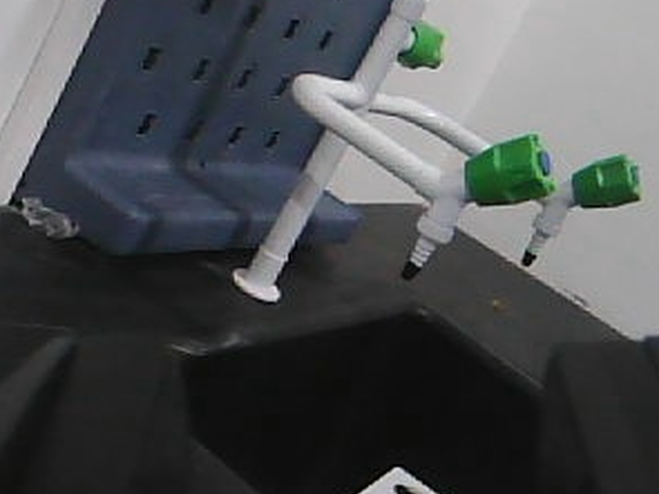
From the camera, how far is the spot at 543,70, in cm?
Roughly 143.1 cm.
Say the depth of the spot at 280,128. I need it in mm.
Roughly 1047 mm.
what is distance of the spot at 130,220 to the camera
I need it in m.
Roughly 0.799 m.
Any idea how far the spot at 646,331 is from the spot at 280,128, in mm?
Roughly 628 mm.
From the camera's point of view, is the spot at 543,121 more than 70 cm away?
Yes.
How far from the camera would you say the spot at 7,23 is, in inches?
Roughly 31.3 in.
